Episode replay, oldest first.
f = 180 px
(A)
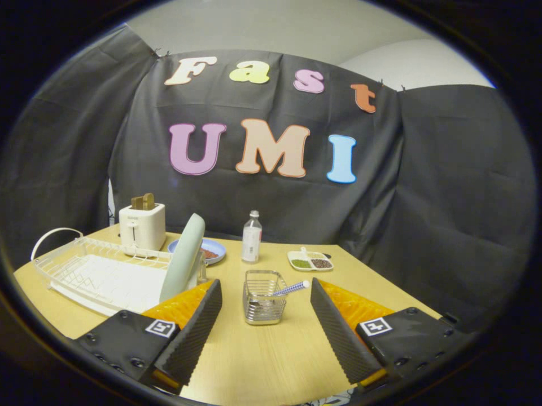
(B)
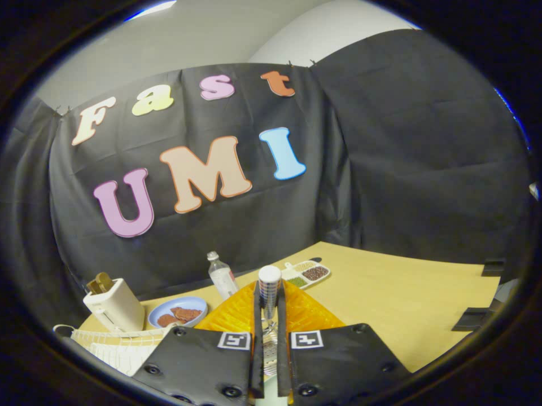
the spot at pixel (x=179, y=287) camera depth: 69.5 cm
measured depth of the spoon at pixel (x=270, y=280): 9.3 cm
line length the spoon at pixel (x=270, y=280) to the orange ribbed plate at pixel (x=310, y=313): 3.4 cm
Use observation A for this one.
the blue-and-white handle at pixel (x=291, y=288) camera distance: 25.5 cm
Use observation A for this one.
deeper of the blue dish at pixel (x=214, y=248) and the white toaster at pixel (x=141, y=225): the blue dish
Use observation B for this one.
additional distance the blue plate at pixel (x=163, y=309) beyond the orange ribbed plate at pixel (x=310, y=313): 33.9 cm
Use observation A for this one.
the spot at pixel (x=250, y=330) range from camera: 26.5 cm
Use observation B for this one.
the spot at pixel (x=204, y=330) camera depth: 6.1 cm
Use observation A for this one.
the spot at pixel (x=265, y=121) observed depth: 83.9 cm
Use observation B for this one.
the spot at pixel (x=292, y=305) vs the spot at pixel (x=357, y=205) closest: the spot at pixel (x=292, y=305)
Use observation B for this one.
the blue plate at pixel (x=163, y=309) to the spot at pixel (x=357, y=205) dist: 113.6 cm
